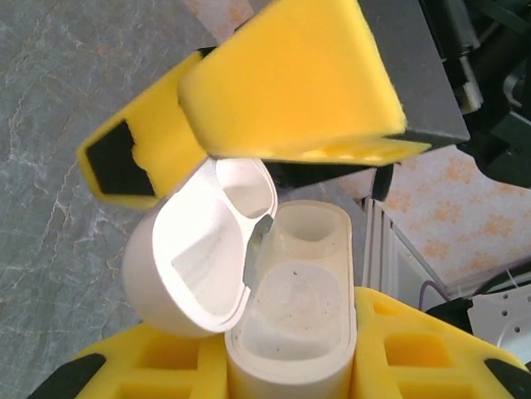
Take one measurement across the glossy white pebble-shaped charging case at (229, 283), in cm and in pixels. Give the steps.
Physical size ≈ 4.1 cm
Opposite edges: (124, 283), (352, 283)
Size in pixels = 352 - 124 = 228 px
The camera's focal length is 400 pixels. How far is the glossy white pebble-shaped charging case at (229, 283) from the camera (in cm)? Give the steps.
Depth = focal length × physical size / size in pixels = 400 × 4.1 / 228 = 7.2 cm
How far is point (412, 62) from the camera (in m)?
0.081
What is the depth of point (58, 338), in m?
0.250
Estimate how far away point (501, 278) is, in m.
0.748
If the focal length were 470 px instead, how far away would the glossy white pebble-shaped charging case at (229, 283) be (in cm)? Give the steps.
Depth = focal length × physical size / size in pixels = 470 × 4.1 / 228 = 8.5 cm
